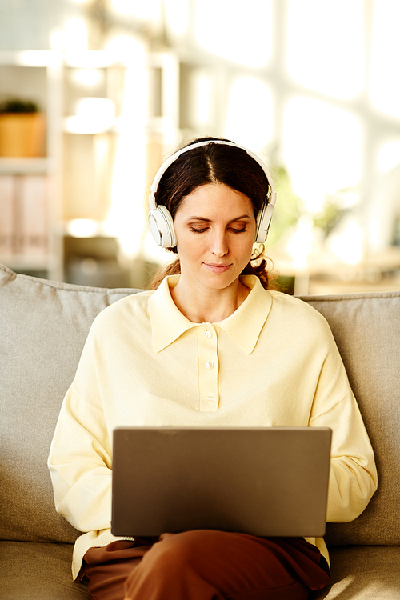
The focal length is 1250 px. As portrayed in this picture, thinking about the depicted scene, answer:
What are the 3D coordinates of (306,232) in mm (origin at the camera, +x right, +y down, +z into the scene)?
(587, -372, 6895)

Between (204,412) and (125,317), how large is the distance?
319mm

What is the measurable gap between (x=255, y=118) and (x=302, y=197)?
0.54m

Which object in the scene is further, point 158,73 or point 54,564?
point 158,73

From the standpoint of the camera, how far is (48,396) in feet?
8.55

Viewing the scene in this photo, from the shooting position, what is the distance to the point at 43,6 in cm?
693

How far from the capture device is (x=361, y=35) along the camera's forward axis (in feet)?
23.4

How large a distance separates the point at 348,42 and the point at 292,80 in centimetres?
39

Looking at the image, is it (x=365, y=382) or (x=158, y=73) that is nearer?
(x=365, y=382)

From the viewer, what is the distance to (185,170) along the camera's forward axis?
2.42m

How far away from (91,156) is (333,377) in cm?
505

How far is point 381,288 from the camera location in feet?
21.0

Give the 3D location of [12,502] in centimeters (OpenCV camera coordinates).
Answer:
(-38, 41, 252)

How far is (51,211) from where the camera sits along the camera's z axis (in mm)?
6664

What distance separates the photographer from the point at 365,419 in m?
2.59

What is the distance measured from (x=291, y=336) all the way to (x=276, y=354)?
0.06m

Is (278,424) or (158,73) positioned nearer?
(278,424)

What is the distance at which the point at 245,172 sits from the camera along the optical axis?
2.40 meters

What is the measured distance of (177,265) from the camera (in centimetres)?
289

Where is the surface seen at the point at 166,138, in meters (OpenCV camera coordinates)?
(-0.18, -0.88, 6.83)

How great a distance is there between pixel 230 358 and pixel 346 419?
9.7 inches
